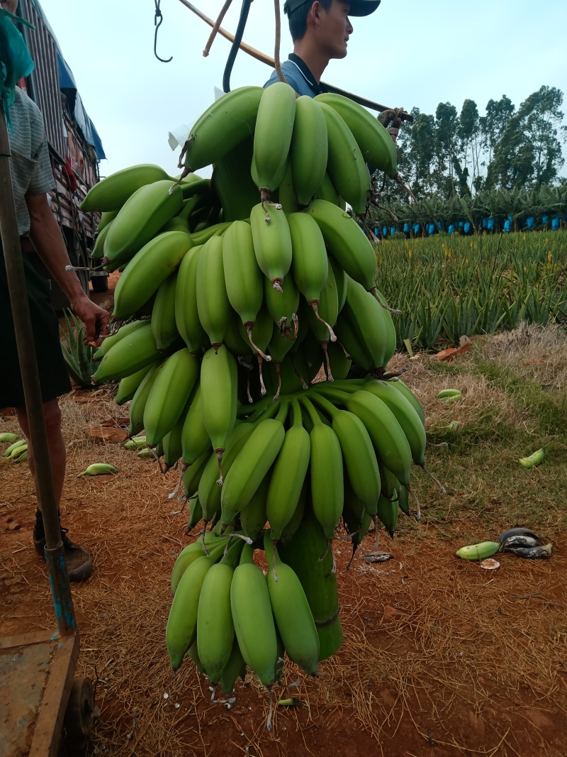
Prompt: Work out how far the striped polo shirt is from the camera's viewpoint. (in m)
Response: about 1.60 m

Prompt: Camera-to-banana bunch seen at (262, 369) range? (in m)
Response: about 1.05 m

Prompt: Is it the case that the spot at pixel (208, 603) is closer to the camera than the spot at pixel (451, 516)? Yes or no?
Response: yes

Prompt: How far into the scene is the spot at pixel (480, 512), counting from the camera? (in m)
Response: about 2.08 m

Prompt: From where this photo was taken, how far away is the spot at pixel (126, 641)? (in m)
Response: about 1.56 m

